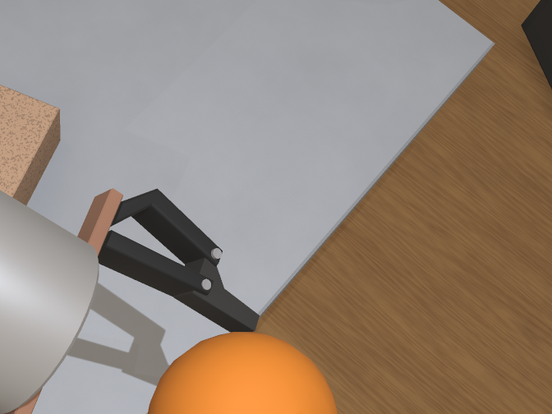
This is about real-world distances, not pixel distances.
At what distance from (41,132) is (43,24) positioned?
117 millimetres

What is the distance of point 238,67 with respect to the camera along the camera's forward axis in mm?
635

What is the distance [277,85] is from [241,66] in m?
0.029

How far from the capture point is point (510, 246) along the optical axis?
5.319 ft

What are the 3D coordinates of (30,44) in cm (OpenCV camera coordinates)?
(-16.9, -11.2, 60.8)

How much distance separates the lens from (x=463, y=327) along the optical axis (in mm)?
1539

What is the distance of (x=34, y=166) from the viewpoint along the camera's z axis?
1.768 ft

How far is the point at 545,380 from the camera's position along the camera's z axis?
1531mm

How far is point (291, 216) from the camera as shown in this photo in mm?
597

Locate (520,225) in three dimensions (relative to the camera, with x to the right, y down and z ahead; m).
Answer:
(0.447, 0.034, 1.644)

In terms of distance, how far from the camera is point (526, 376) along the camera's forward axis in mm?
1526

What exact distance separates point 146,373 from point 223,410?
0.212 metres

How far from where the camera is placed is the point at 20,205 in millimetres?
307

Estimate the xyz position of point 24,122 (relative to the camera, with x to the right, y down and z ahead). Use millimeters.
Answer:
(-153, -51, 536)

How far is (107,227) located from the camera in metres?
0.346

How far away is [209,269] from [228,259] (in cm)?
20.2
